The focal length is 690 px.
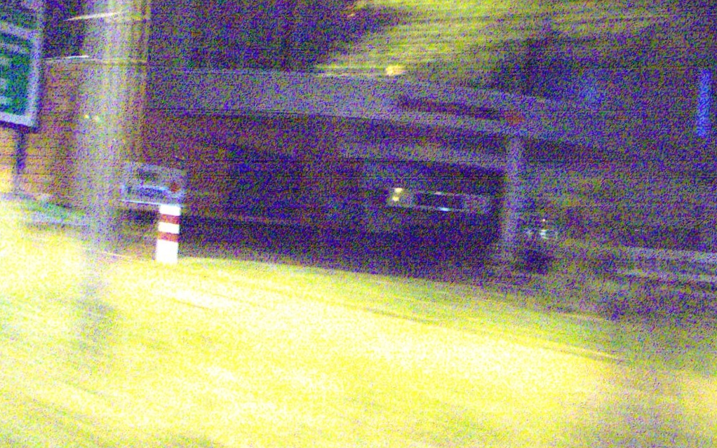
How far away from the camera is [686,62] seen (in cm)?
275

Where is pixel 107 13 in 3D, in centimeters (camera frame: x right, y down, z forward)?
(-170, -138, 494)

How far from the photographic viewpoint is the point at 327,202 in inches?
1485

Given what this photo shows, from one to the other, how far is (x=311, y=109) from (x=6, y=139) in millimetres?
10980

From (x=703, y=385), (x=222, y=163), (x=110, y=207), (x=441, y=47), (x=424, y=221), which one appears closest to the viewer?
(x=441, y=47)

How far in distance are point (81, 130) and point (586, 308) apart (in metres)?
20.0

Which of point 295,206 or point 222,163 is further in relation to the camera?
point 295,206

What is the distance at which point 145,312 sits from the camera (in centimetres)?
621

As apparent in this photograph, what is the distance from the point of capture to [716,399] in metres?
6.23

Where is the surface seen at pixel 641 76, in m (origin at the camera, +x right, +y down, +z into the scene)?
(1.19, -0.60, 2.81)

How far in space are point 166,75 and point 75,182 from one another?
5220mm

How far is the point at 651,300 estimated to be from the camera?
268cm

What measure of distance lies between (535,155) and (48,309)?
3117 cm

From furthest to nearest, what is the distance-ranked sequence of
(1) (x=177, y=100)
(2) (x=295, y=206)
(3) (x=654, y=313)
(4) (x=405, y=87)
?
(2) (x=295, y=206)
(1) (x=177, y=100)
(4) (x=405, y=87)
(3) (x=654, y=313)

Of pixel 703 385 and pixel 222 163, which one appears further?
pixel 222 163

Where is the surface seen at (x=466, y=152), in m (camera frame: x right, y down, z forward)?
(5.79, -3.65, 36.36)

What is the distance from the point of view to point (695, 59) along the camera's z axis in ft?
8.82

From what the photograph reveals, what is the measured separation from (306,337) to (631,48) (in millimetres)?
5306

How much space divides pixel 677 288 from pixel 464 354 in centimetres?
468

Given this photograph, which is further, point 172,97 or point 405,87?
point 172,97

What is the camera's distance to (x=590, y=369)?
7115 mm

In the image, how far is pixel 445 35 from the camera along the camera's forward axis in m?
3.19

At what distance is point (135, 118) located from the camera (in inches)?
1065
